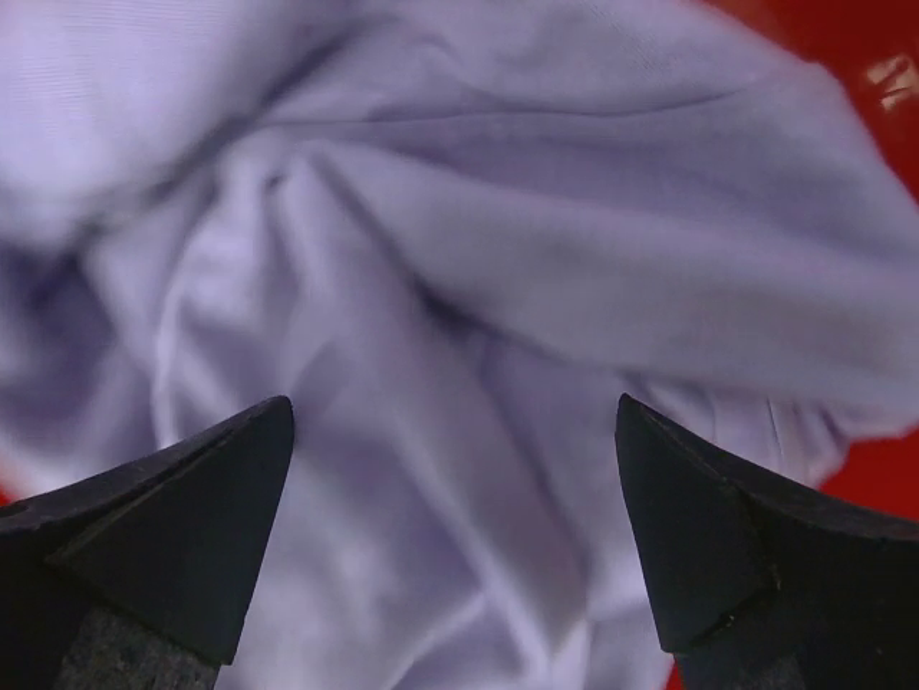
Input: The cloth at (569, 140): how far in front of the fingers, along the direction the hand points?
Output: 1.8 in.
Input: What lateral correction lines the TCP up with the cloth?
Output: Right: 1.1 in.
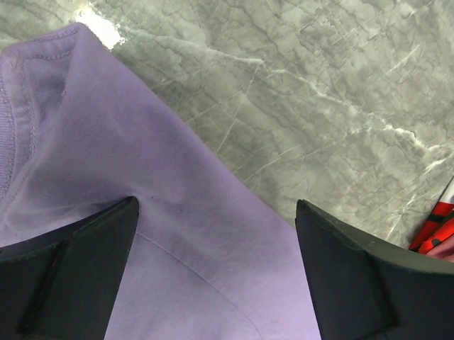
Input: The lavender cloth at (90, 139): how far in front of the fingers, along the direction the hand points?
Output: 0.5 in.
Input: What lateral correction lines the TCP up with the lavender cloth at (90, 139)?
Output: Left: 2.3 in.
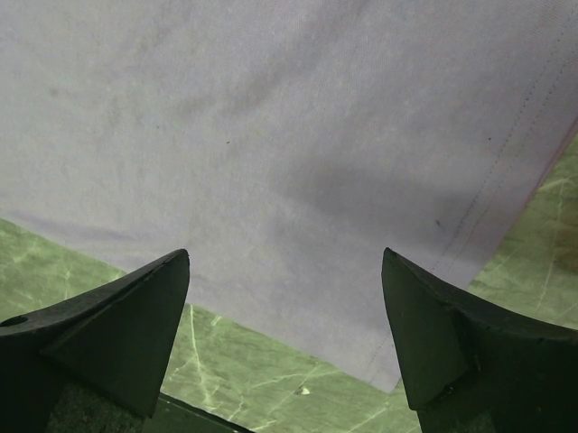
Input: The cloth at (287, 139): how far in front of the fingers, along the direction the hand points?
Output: 2.5 in.
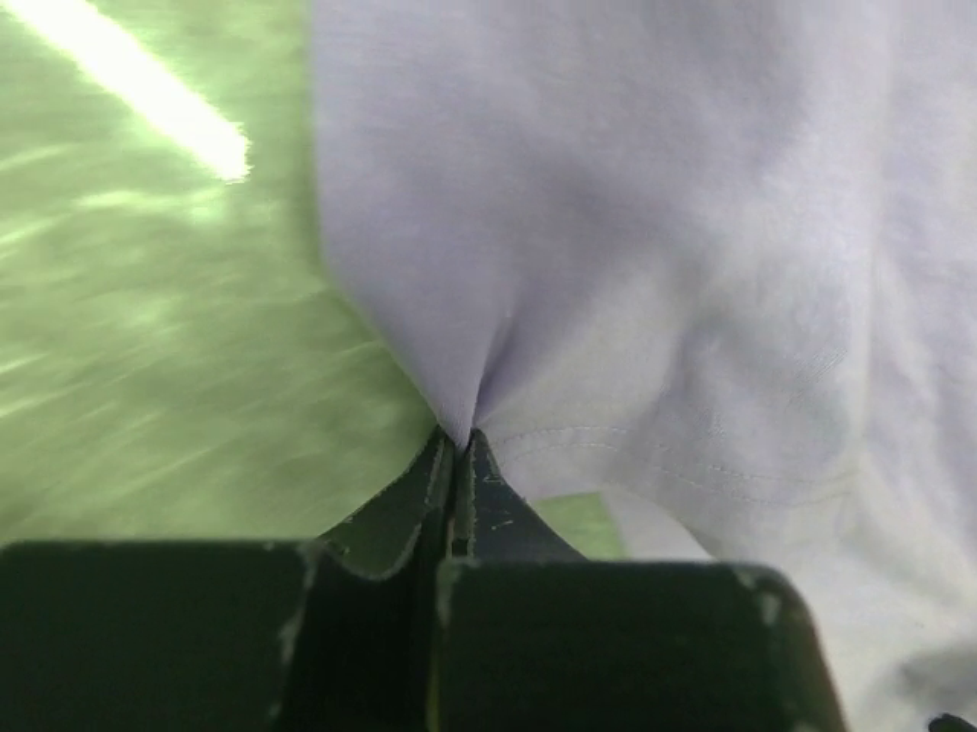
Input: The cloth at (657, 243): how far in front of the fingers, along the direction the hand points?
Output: 1.5 in.
